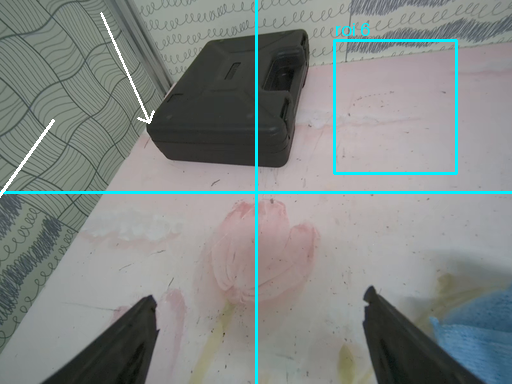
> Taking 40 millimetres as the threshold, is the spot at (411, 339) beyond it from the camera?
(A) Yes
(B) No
(A)
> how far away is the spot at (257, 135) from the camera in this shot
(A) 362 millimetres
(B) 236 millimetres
(B)
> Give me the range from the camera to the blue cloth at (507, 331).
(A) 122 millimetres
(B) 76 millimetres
(A)
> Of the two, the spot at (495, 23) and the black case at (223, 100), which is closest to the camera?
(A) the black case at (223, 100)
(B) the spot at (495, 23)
(A)
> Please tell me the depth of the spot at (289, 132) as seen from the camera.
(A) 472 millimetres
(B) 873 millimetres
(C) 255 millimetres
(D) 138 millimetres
(C)
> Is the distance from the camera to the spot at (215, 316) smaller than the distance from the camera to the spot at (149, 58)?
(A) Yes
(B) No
(A)
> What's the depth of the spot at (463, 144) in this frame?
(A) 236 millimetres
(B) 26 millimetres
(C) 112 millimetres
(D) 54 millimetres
(A)
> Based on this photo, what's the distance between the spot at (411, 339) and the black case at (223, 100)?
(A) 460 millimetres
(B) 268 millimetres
(B)
